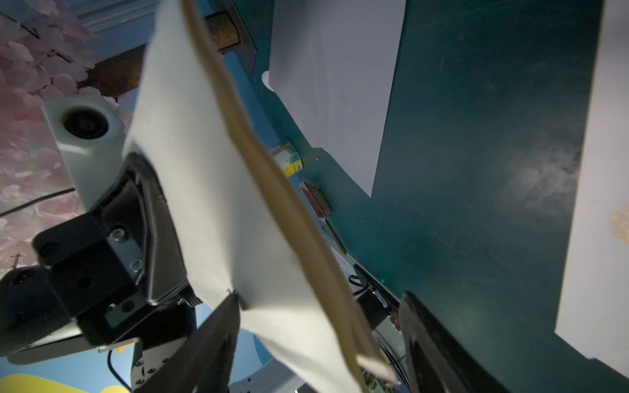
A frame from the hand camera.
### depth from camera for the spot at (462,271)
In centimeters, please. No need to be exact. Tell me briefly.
The distance between the lens and the spot at (462,271) is 21 centimeters.

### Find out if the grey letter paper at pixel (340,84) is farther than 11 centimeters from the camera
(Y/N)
Y

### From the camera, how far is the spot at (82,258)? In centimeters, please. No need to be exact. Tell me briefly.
The range from the camera to the spot at (82,258) is 12 centimeters.

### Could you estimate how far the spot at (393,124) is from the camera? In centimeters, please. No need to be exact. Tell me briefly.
From the viewpoint of this photo, the spot at (393,124) is 19 centimeters away.

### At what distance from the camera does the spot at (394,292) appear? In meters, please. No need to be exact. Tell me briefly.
The spot at (394,292) sits 0.41 meters from the camera.

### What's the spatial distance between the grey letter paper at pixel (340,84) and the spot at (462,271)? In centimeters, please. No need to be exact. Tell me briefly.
The grey letter paper at pixel (340,84) and the spot at (462,271) are 21 centimeters apart.

